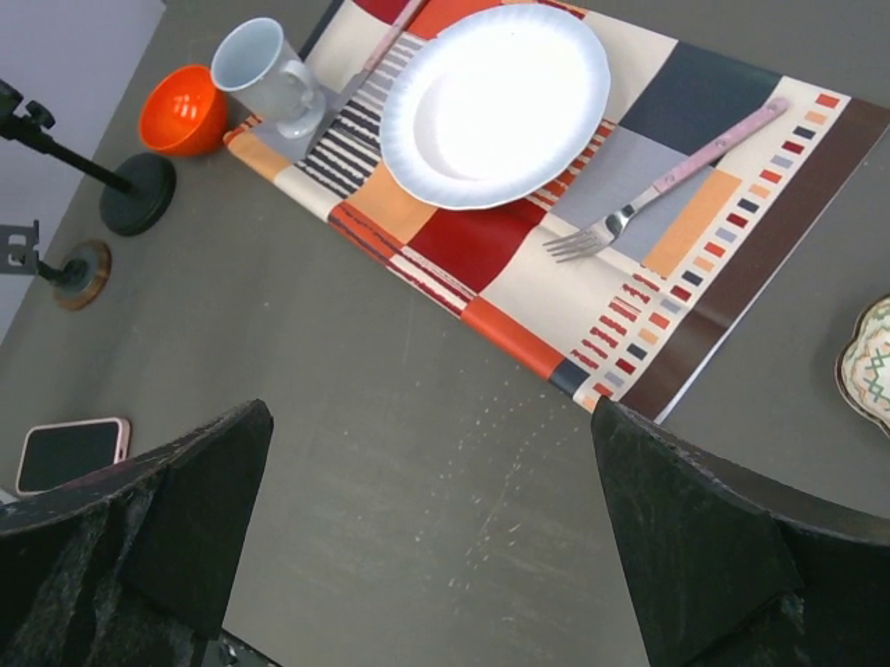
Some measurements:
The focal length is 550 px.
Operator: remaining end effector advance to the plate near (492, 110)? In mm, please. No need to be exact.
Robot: 403 mm
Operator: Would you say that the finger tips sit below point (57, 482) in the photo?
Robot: no
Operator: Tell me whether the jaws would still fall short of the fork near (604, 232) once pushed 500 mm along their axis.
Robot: no
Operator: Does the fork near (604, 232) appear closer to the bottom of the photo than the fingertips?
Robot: no
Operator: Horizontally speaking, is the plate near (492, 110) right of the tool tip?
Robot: yes
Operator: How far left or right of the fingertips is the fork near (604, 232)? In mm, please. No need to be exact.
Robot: right 133 mm
